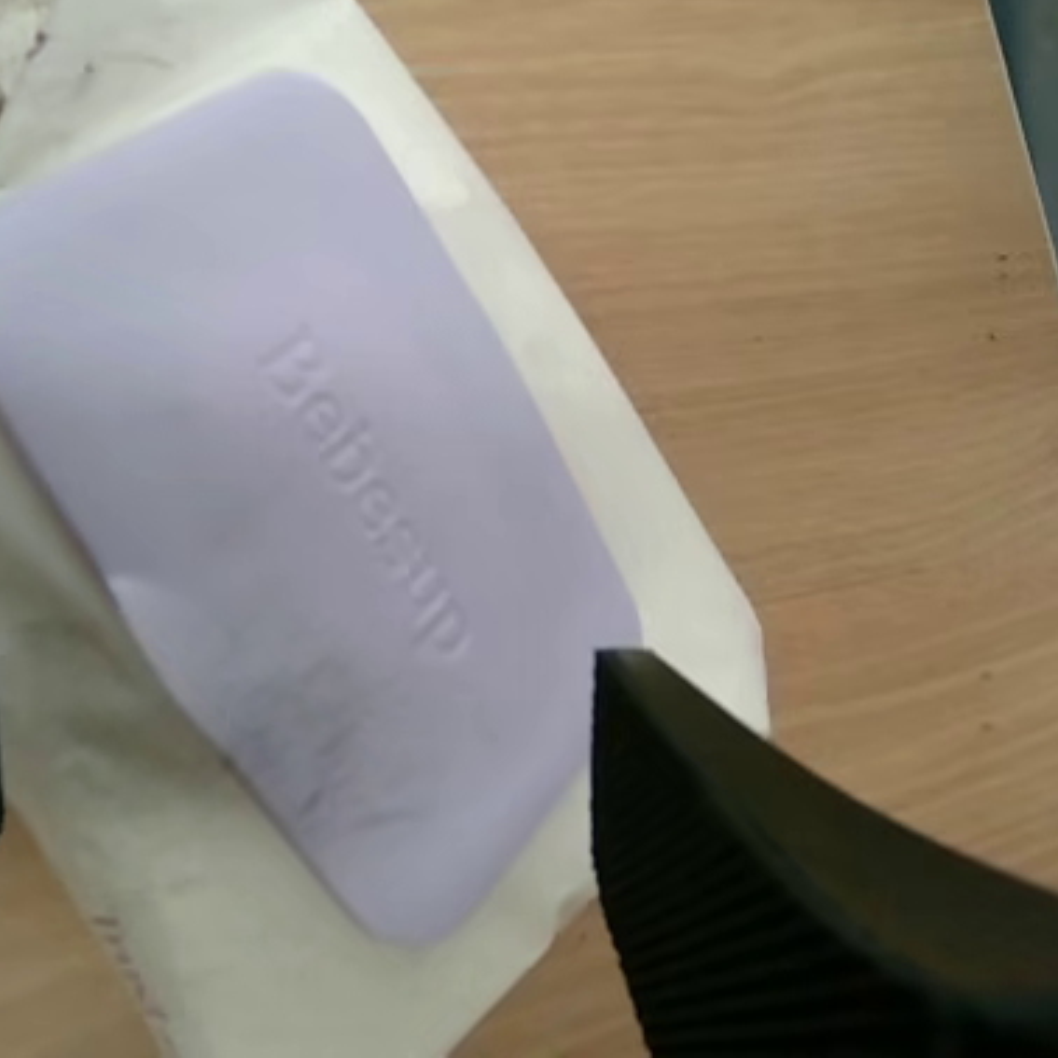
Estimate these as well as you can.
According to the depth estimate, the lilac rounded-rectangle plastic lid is 136 mm from the camera.
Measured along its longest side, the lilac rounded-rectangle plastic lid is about 109 mm.
